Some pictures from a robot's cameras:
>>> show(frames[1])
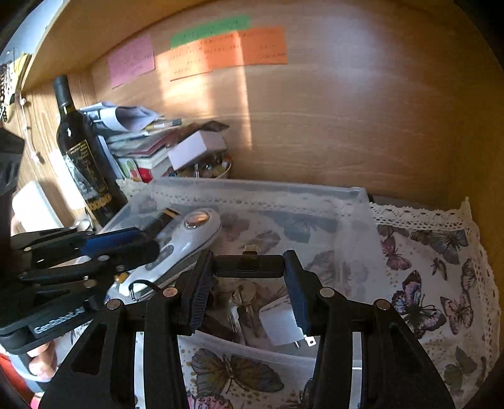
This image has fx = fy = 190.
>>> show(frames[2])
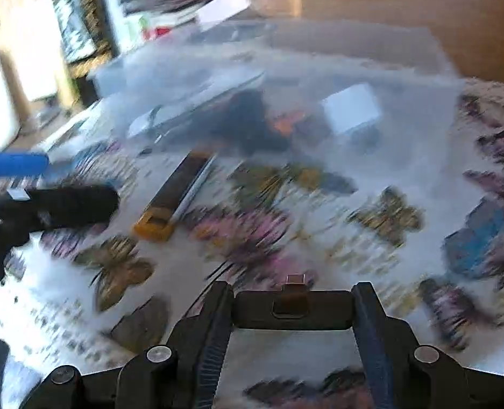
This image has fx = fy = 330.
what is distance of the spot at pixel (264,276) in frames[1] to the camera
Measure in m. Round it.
0.11

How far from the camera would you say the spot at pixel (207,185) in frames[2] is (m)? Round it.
0.21

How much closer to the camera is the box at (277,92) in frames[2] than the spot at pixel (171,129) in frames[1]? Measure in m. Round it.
0.10

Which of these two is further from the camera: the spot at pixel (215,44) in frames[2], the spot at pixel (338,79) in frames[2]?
spot at pixel (215,44) in frames[2]

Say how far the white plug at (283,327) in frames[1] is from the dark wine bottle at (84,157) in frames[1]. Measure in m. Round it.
0.33

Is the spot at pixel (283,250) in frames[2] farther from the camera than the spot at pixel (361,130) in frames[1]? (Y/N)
N

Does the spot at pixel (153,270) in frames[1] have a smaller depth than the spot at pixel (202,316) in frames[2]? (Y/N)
N

